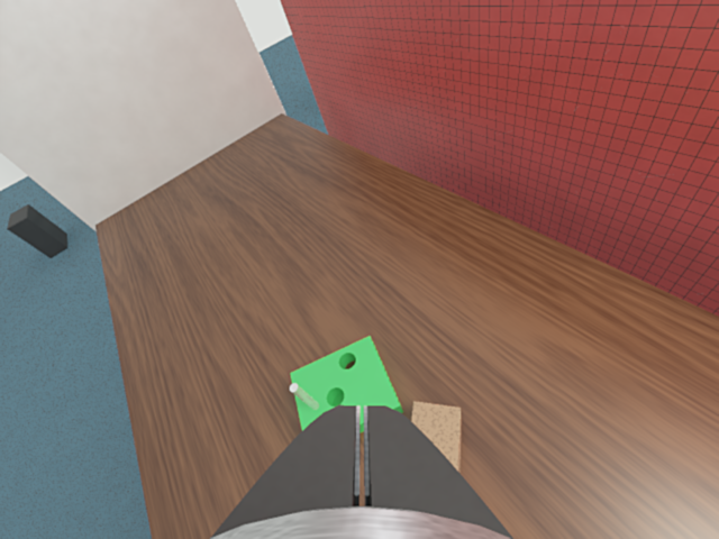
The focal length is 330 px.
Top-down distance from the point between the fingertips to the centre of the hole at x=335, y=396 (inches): 6.2
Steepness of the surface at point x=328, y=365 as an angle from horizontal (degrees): 0
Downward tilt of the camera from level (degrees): 48
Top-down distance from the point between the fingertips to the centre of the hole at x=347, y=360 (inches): 7.2
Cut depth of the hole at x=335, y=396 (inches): 0.9
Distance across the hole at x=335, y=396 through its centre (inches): 0.9
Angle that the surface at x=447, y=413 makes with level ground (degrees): 0
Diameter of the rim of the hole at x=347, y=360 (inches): 0.9
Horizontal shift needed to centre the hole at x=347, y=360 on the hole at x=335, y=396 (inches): 1.8
